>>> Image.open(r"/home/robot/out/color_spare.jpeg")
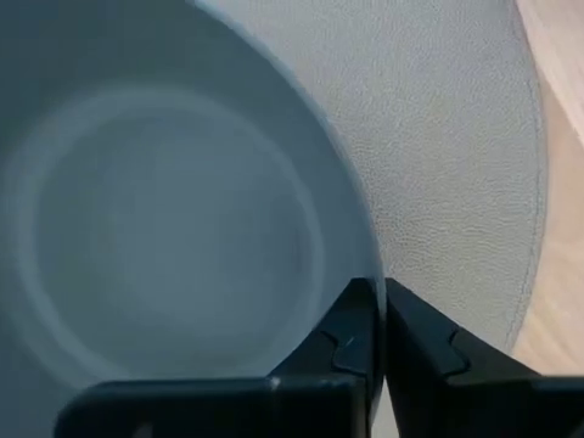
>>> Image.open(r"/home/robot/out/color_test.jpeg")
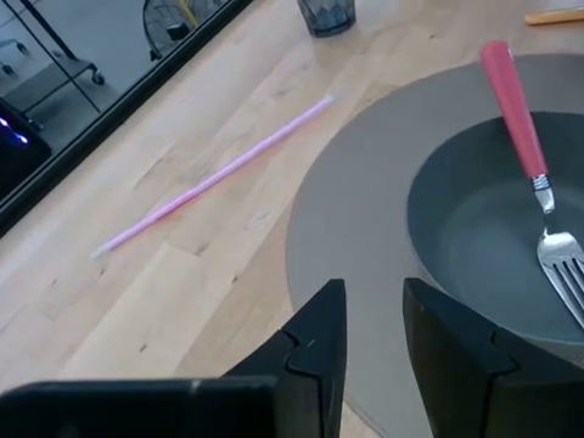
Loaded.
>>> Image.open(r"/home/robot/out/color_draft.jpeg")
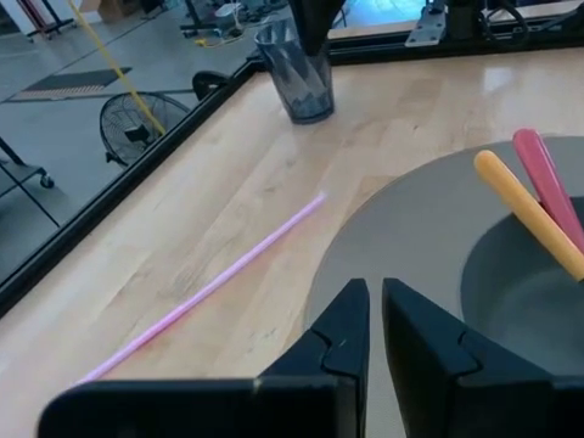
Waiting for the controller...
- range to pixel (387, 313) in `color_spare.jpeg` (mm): 86
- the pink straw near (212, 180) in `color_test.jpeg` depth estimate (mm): 403
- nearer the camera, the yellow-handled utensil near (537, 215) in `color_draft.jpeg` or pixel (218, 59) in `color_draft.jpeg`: yellow-handled utensil near (537, 215) in `color_draft.jpeg`
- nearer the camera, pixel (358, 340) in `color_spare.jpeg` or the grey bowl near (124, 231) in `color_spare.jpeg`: pixel (358, 340) in `color_spare.jpeg`
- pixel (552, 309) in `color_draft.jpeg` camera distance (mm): 235
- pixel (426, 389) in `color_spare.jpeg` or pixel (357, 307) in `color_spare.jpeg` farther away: pixel (357, 307) in `color_spare.jpeg`
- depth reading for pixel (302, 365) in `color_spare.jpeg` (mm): 61
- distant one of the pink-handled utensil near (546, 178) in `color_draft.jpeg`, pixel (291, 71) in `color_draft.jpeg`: pixel (291, 71) in `color_draft.jpeg`
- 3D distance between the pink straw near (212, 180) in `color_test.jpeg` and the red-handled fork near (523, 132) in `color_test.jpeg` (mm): 281
